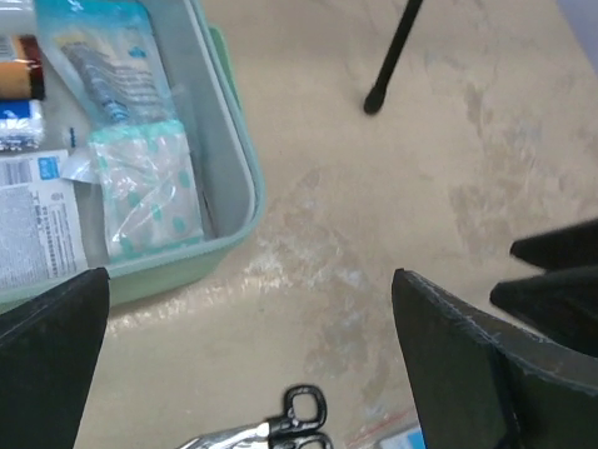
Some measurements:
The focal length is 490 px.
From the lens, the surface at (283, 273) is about 0.379 metres away.
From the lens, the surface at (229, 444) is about 0.318 metres away.
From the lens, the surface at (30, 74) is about 0.292 metres away.
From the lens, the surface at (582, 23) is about 0.726 metres away.
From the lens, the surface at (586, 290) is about 0.238 metres away.
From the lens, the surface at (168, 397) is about 0.313 metres away.
